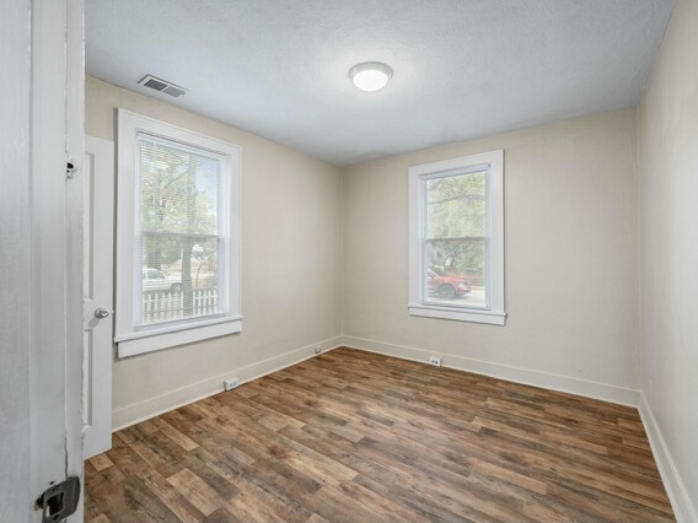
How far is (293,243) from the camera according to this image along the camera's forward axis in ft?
13.1

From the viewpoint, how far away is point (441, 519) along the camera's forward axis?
1642 millimetres

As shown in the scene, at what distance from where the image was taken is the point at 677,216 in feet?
5.89

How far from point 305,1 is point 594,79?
2.17 meters

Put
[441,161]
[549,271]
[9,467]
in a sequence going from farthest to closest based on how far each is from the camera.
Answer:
[441,161]
[549,271]
[9,467]

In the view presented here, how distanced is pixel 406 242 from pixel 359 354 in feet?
5.21

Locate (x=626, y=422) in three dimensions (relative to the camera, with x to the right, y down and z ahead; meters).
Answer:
(2.14, 1.25, 2.56)

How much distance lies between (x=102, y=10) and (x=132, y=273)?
170cm

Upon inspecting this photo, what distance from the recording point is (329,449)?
2.22 meters

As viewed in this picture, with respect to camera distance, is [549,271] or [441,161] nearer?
[549,271]

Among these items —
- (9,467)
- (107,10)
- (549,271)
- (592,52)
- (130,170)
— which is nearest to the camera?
(9,467)

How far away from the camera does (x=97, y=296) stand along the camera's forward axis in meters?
2.24

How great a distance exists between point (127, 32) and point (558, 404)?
4187 mm

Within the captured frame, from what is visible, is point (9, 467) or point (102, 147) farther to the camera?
point (102, 147)

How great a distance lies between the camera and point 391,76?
7.86 feet

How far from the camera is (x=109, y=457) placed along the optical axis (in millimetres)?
2115

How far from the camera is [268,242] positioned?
12.0 feet

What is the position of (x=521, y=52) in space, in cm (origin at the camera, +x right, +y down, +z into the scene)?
(112, -136, 214)

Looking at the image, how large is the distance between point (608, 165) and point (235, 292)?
145 inches

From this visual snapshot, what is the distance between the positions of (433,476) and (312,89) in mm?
2828

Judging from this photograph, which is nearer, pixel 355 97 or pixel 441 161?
pixel 355 97

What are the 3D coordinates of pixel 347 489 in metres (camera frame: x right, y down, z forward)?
(-0.01, 1.28, 1.84)

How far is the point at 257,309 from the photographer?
354cm
